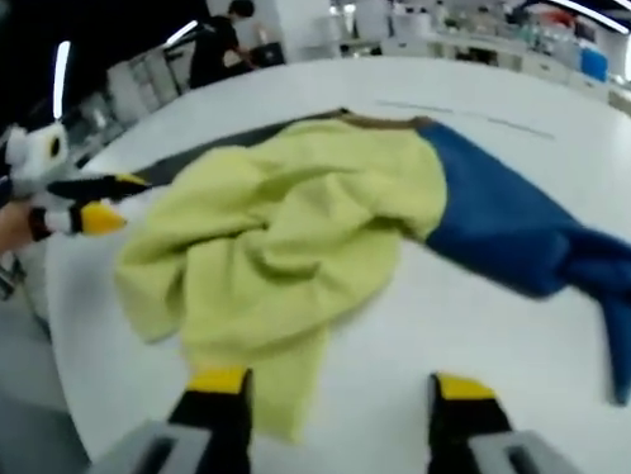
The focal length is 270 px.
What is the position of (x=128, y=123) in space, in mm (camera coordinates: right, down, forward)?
(-3700, -2258, 3944)

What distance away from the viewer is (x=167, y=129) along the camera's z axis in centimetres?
70.3

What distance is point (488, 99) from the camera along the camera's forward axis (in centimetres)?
37.1

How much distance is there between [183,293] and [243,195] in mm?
98

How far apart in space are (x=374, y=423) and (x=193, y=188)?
0.218 meters

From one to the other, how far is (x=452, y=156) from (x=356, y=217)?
145 millimetres

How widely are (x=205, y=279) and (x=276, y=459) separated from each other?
12.7cm

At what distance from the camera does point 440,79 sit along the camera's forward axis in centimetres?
49.3

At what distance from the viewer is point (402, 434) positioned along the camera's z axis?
0.318 ft

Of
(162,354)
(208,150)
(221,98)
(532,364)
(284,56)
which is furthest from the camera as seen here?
(284,56)

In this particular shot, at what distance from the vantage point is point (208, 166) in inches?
9.54

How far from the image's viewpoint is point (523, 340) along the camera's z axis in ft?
0.358

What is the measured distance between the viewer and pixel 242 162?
0.853ft

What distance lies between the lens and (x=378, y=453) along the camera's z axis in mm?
93

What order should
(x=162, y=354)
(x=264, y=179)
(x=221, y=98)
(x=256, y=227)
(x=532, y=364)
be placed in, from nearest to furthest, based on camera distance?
(x=532, y=364)
(x=162, y=354)
(x=256, y=227)
(x=264, y=179)
(x=221, y=98)

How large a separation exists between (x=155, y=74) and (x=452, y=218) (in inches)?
258.25

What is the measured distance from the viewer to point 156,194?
35.1cm

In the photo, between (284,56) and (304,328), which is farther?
(284,56)

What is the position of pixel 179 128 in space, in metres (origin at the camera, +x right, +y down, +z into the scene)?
(-0.392, -0.311, 0.647)

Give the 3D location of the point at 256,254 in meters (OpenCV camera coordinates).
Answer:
(-0.041, 0.012, 0.180)

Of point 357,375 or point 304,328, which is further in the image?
point 304,328

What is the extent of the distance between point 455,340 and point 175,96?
6.596 meters

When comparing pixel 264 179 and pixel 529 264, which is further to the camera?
pixel 264 179
